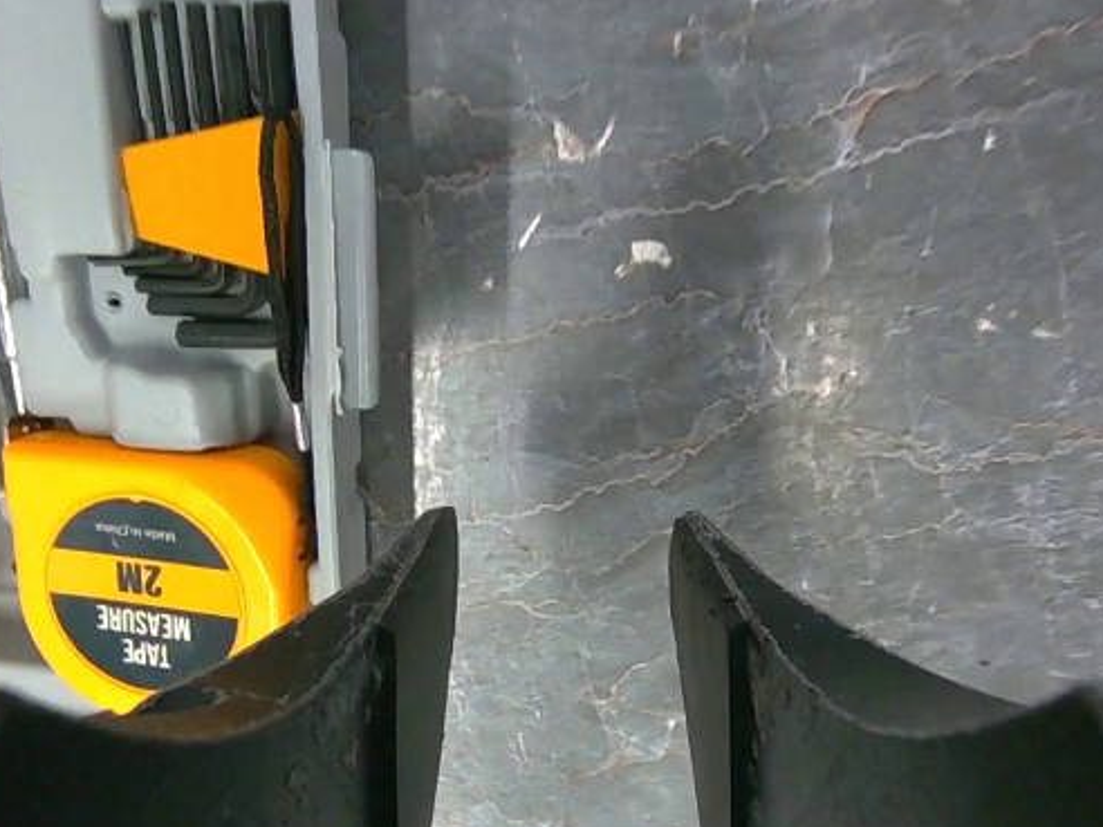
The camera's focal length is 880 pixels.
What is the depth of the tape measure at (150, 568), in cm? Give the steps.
Physical size ≈ 5.8 cm
Opposite edges: (17, 573), (304, 564)
Apparent size = √((304 − 17)² + (573 − 564)²) = 287 px
Distance = focal length × physical size ÷ apparent size = 880 × 5.8 ÷ 287 = 17.8 cm
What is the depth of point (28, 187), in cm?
15.7
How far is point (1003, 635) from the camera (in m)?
0.179
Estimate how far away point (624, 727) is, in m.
0.195
